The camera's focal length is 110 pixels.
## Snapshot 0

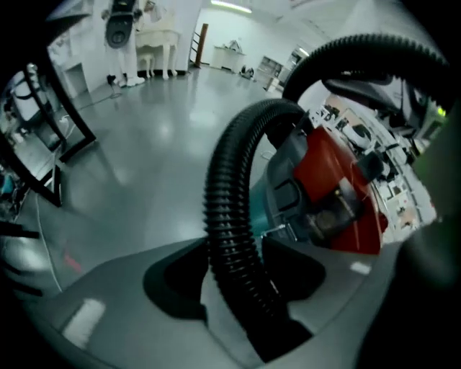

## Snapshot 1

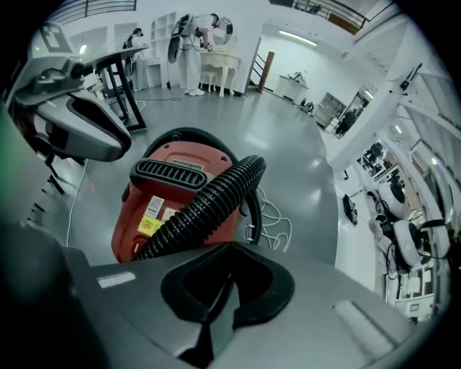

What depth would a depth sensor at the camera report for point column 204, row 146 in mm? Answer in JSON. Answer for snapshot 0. {"answer_mm": 635}
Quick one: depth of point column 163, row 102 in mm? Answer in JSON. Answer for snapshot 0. {"answer_mm": 767}
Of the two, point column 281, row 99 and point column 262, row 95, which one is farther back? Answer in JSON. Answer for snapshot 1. {"answer": "point column 281, row 99"}
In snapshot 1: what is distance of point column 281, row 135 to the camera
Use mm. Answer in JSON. {"answer_mm": 1221}
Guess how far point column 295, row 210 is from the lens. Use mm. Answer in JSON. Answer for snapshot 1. {"answer_mm": 672}
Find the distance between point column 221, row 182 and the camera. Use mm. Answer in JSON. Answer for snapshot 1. {"answer_mm": 108}
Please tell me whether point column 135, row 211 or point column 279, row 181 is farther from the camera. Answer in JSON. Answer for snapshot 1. {"answer": "point column 279, row 181"}
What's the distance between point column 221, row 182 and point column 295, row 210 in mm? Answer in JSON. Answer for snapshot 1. {"answer_mm": 742}
